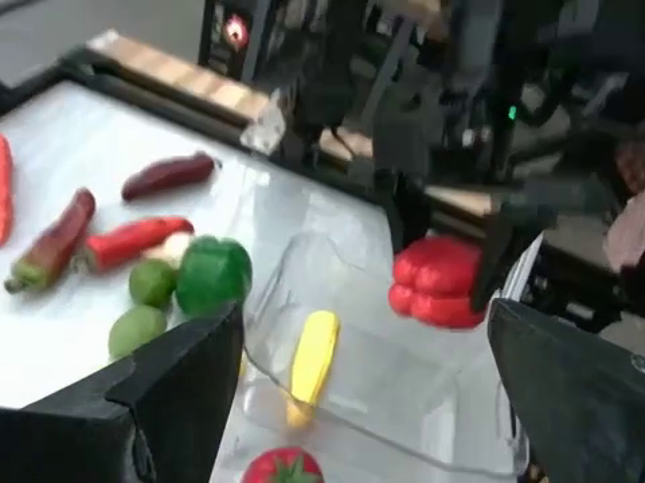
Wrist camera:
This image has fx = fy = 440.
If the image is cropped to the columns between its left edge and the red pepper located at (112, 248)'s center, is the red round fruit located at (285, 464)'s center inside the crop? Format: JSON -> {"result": "no"}
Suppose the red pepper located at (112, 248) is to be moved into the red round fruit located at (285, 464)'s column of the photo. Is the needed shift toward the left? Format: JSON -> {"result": "no"}
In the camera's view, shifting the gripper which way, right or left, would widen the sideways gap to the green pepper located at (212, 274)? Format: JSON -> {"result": "right"}
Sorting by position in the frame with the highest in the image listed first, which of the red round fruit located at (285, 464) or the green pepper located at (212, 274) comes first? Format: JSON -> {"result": "the green pepper"}
